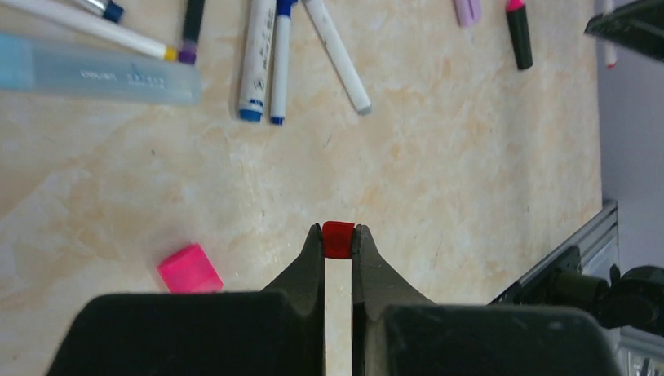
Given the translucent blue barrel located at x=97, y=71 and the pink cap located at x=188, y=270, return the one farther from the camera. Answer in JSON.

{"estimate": "pink cap"}

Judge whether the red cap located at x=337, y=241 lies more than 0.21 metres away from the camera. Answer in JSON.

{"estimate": false}

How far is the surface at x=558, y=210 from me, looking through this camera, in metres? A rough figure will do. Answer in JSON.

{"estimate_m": 0.52}

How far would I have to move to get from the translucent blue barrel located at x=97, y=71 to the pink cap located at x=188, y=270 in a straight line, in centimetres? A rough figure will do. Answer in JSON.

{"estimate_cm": 11}

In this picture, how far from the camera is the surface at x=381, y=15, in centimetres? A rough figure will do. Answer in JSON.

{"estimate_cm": 30}

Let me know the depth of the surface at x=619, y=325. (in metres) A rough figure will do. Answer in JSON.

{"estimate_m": 0.42}

